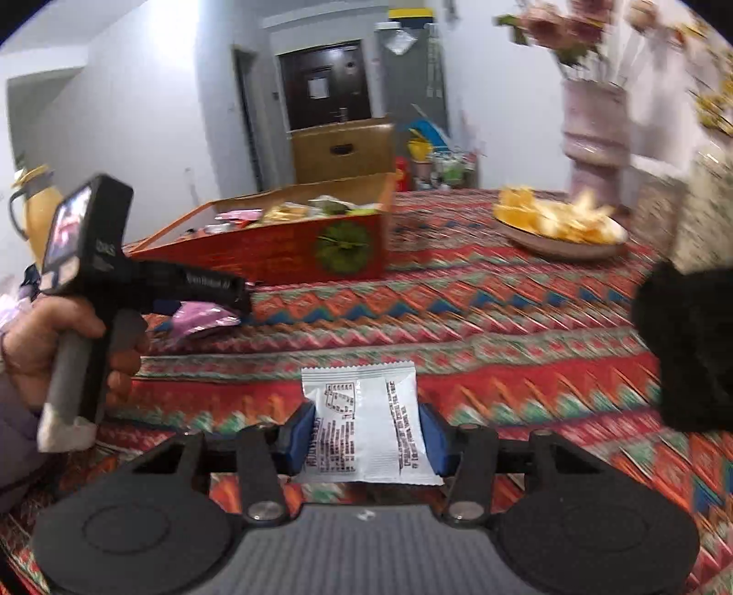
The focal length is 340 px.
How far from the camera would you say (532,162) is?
3.324 ft

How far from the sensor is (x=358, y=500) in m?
0.145

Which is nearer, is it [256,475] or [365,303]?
[256,475]

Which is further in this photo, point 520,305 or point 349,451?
point 520,305

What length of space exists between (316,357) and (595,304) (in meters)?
0.247

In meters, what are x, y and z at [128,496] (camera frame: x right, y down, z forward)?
(-0.048, 0.033, 0.050)

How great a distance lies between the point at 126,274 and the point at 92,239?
3.7 centimetres

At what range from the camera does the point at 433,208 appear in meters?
0.534

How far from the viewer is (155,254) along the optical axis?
34.5 centimetres

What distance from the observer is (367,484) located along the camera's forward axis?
6.02 inches

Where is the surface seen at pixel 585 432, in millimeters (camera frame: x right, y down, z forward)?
(124, 59, 160)

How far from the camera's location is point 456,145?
7.548 ft

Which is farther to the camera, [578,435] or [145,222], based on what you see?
[145,222]

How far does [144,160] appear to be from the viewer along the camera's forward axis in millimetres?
2312

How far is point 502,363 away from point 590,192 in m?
0.354

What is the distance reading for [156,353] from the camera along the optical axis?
283 mm

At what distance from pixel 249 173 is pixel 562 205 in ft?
11.460
